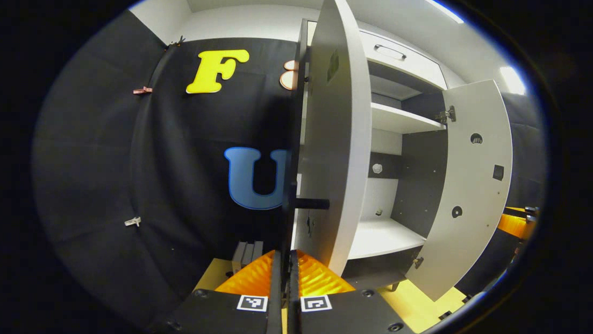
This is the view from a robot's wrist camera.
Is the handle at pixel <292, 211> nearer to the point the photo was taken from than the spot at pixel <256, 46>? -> yes
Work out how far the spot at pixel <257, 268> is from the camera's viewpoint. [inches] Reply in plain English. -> Relative to the camera, the spot at pixel <257, 268> sits at a depth of 3.8in.
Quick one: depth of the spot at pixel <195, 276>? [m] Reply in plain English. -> The spot at pixel <195, 276> has a depth from the camera of 0.259m.
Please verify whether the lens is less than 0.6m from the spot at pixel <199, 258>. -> yes
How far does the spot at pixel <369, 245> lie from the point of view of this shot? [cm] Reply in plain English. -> Looking through the camera, the spot at pixel <369, 245> is about 16.8cm away.
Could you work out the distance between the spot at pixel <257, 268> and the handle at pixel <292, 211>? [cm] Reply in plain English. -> As the crow flies, the spot at pixel <257, 268> to the handle at pixel <292, 211> is 5.2cm.
